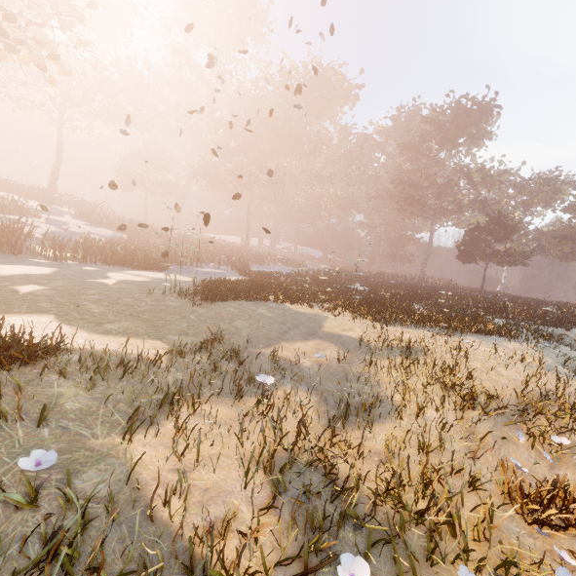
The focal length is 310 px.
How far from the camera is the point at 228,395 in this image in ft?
17.8

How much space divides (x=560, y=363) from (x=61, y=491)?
35.4 feet

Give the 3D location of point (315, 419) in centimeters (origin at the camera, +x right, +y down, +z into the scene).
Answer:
(43, 207, 491)

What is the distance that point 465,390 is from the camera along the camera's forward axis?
253 inches

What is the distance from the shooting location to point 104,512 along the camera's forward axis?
270cm

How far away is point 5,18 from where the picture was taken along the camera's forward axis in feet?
34.5

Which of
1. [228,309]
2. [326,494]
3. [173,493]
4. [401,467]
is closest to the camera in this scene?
[173,493]

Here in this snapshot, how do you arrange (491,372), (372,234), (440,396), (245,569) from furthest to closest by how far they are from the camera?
(372,234), (491,372), (440,396), (245,569)

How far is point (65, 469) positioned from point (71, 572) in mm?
1148

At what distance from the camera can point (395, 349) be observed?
8.82 meters

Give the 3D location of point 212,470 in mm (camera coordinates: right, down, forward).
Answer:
(-815, 1986, 3435)

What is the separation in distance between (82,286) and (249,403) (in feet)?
28.7

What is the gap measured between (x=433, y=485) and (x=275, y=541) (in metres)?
1.89

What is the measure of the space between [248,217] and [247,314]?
141 ft

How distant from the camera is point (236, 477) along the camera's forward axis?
135 inches

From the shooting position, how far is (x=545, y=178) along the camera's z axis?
48.0m

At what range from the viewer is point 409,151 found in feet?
160

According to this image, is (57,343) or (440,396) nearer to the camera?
(57,343)

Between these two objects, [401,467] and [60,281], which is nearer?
[401,467]

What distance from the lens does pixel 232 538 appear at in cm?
269

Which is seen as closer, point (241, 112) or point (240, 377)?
point (240, 377)

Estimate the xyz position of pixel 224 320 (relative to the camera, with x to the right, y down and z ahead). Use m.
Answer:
(-1.90, 0.96, 9.43)

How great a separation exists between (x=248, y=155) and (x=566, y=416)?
1815 inches
